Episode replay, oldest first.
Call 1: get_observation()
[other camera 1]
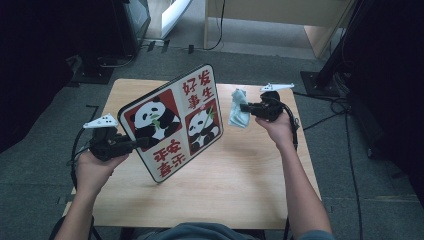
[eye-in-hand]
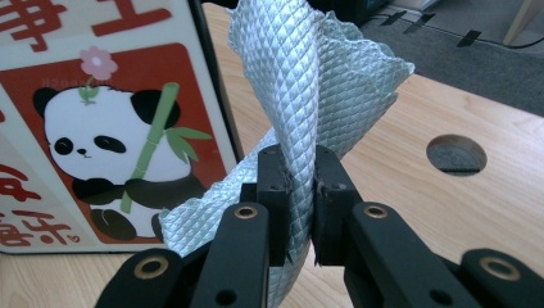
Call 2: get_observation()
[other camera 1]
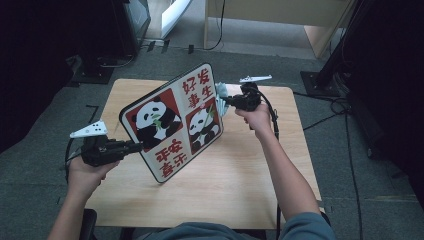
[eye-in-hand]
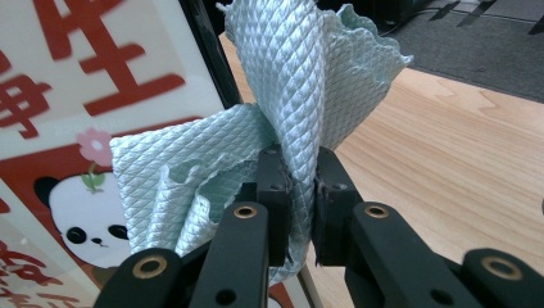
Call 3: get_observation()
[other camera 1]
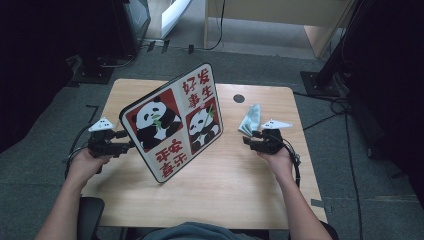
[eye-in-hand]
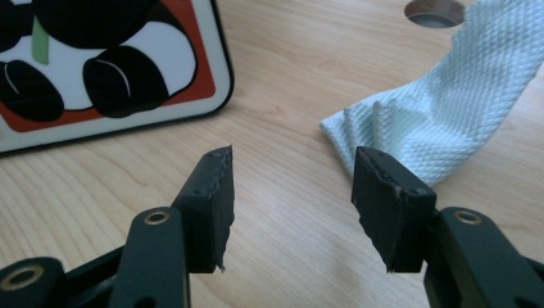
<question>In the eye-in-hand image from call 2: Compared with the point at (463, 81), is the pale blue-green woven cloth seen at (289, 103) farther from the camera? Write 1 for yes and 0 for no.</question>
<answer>0</answer>
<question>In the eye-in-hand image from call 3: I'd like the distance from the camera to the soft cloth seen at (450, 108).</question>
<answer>6 inches</answer>
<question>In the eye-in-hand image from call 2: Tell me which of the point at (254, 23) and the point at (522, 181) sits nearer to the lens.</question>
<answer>The point at (254, 23)</answer>
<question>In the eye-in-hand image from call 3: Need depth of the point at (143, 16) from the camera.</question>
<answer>6 inches</answer>
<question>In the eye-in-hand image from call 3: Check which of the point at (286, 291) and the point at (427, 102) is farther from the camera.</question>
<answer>The point at (427, 102)</answer>
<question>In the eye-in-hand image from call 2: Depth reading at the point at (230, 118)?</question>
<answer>4 inches</answer>
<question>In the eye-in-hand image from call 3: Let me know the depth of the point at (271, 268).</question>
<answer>5 inches</answer>
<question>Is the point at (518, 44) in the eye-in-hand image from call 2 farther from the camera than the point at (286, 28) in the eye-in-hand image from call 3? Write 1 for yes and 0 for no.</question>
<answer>1</answer>
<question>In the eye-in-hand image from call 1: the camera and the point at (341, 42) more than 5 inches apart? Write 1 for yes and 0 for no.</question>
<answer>0</answer>
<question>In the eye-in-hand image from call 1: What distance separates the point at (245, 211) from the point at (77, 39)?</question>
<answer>6 inches</answer>
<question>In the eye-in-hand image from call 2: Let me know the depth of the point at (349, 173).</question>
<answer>10 inches</answer>
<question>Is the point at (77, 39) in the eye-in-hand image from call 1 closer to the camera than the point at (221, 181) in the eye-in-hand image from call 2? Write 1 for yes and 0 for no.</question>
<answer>0</answer>
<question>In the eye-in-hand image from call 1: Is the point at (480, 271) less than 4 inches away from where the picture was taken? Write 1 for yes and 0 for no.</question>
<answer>1</answer>
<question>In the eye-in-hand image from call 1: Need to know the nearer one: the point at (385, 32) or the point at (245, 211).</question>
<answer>The point at (245, 211)</answer>
